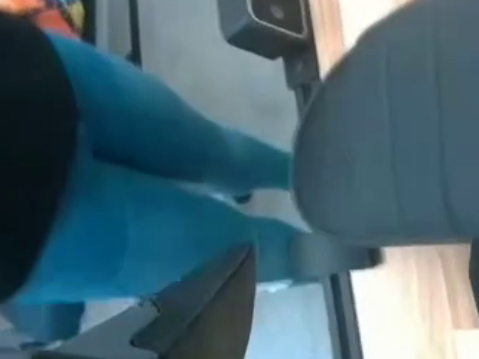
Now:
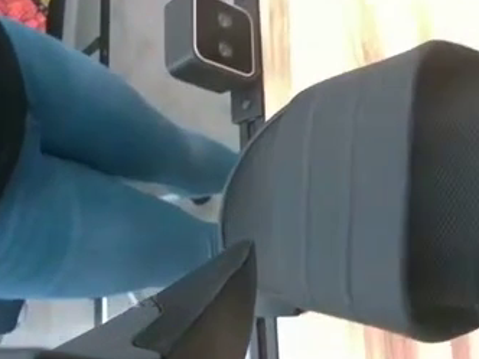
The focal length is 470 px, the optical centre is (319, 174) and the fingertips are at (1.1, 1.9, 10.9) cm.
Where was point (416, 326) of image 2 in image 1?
out of view
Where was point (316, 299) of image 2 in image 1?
[413, 233]
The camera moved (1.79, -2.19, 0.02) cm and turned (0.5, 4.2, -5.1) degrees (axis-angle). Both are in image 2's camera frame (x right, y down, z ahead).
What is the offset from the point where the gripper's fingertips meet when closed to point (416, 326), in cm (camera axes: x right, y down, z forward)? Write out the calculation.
In image 1: out of view, so can't triangulate
Estimated depth ≈ 13.4 cm
Right of the camera = (x − centre x) × depth / focal length = (416 − 319) × 13.4 / 470 = 2.8 cm
Down from the camera = (y − centre y) × depth / focal length = (326 − 174) × 13.4 / 470 = 4.3 cm
From the fingertips = (right, down, depth) − fingertips = (2.8, 4.3, 13.4) − (1.1, 1.9, 10.9) = (1.7, 2.4, 2.5) cm
Is that point where the fingertips would close? no
